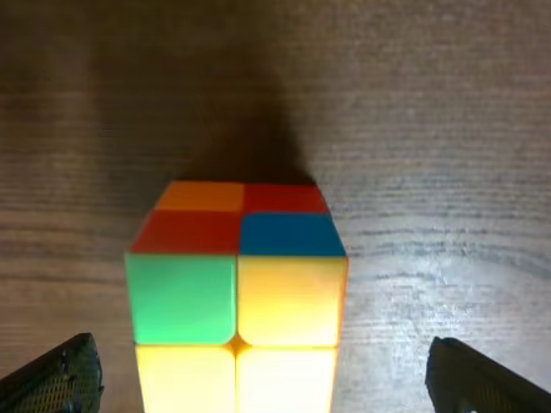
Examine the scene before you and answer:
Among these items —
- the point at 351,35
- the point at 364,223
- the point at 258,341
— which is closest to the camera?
the point at 258,341

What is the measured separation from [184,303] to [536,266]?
132mm

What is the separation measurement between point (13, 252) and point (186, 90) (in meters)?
0.087

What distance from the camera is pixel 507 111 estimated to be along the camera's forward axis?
131 millimetres

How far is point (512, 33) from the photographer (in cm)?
12.3

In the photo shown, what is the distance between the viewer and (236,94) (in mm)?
126

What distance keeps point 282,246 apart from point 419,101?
7.0 cm

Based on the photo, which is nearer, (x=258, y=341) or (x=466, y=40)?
(x=258, y=341)

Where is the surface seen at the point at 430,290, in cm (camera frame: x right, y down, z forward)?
(5.9, 3.2, 15.4)

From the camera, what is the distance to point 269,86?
12.6cm

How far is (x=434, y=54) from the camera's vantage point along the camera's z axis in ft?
0.408

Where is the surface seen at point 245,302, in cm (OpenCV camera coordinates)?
(-0.7, 2.2, 9.4)

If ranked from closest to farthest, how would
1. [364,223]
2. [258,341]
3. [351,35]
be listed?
1. [258,341]
2. [351,35]
3. [364,223]

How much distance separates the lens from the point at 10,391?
0.064 m

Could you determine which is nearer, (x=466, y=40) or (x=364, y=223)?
(x=466, y=40)

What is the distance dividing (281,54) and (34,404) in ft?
0.348

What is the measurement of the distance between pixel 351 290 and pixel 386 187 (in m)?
0.042

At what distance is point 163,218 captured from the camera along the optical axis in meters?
0.106

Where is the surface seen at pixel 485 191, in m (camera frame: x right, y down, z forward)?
(0.072, -0.005, 0.141)

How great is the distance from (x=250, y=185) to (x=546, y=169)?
0.101 m

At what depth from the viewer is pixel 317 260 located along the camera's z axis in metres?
0.091

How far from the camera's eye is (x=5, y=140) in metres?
0.129
